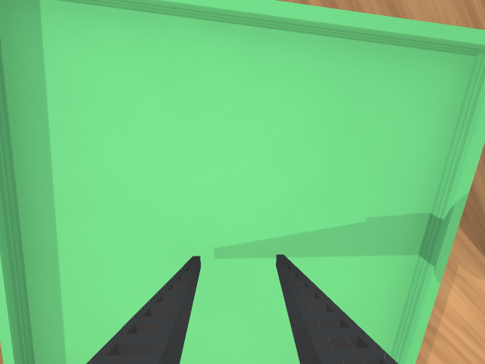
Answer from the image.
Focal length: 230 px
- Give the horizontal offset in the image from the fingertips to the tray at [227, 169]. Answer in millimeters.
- Left by 5 millimetres
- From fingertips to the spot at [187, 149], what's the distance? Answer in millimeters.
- 57 millimetres
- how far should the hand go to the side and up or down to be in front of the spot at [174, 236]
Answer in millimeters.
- Left by 31 millimetres, up by 10 millimetres
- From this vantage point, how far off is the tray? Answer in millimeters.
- 104 millimetres
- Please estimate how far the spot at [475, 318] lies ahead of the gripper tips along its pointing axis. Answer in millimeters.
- 12 millimetres
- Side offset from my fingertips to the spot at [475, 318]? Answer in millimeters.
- Right by 138 millimetres
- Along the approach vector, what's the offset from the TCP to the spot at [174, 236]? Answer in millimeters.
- 6 millimetres
